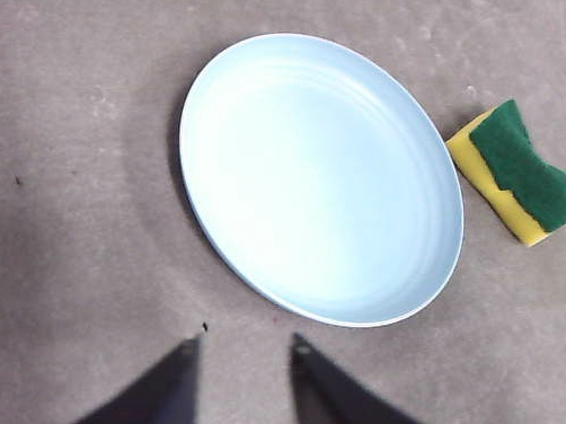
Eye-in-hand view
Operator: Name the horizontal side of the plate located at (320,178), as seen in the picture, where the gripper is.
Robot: left
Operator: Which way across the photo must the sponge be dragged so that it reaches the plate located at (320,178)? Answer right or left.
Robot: left
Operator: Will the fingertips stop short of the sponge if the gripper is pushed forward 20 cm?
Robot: Yes.
